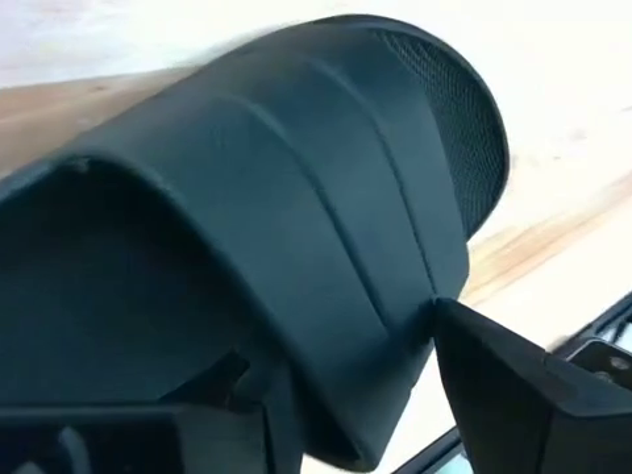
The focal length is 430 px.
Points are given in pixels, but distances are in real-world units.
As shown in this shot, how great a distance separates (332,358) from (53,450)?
56 mm

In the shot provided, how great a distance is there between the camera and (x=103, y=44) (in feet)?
0.363

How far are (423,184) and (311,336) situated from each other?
4.7cm

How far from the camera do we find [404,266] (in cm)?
9.9

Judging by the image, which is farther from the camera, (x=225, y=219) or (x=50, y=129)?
(x=50, y=129)

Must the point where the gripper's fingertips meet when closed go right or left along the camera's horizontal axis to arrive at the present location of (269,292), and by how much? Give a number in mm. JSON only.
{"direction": "left", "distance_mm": 24}

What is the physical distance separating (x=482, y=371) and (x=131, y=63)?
0.371ft

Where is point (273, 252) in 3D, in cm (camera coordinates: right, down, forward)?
(-0.8, 0.3, 7.9)

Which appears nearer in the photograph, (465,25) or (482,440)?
(482,440)

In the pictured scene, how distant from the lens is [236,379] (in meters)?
0.065

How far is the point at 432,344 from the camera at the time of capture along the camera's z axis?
10.7 cm

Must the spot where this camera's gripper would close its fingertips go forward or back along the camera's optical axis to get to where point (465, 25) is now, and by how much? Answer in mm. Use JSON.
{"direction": "forward", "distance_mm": 64}

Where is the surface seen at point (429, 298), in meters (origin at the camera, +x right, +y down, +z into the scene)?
(0.029, 0.015, 0.105)

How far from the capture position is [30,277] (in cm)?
10.4

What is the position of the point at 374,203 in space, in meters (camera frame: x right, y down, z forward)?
(0.013, -0.007, 0.093)

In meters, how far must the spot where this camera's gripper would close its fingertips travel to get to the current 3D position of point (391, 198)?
0.031

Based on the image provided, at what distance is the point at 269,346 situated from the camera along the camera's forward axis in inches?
3.02

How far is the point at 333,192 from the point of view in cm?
8.6

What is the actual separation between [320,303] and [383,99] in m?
0.049

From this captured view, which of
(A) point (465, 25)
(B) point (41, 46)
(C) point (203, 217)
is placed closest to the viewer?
(C) point (203, 217)

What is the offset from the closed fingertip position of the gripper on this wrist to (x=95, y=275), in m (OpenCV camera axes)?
(-0.072, -0.010, 0.002)

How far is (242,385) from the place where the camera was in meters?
0.063

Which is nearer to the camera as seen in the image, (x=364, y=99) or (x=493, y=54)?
(x=364, y=99)

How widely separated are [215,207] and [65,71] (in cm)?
6.6

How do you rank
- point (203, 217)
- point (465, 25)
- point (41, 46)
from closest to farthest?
point (203, 217)
point (41, 46)
point (465, 25)

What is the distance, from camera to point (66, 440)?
0.036 meters
